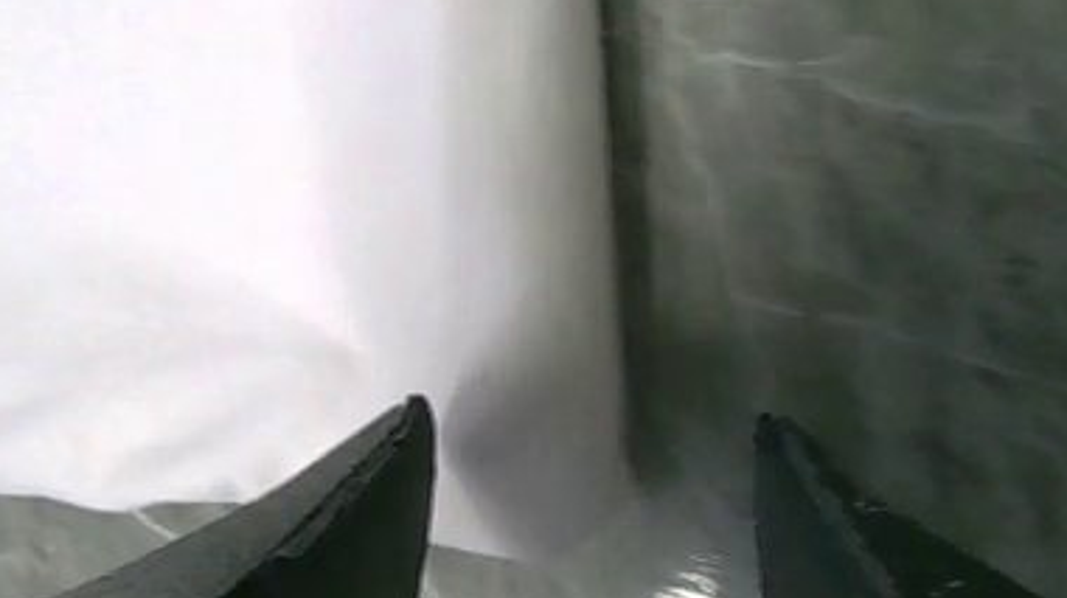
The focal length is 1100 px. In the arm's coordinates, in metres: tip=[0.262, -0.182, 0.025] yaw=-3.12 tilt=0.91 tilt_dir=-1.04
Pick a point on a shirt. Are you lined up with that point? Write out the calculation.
Shirt: at (164, 51)
Where the gripper would land if lowered vertically: (657, 416)
Offset right in the picture ≈ -0.080 m
Offset up in the picture ≈ 0.055 m
Picture right, in the arm's axes = (cos(yaw), sin(yaw)) = (cos(-3.12), sin(-3.12)) = (-1.000, -0.022)
Picture up, in the arm's axes = (-sin(yaw), cos(yaw)) = (0.022, -1.000)
Move = offset right × picture right + offset up × picture up = -0.080 × (-1.000, -0.022) + 0.055 × (0.022, -1.000) = (0.081, -0.053) m
Target = tip + move = (0.262, -0.182) + (0.081, -0.053) = (0.343, -0.235) m
Distance to move = √(0.081² + (-0.053)²) = 0.097 m
Lined up (within 0.02 m)? 0.097 ≥ 0.02, so no
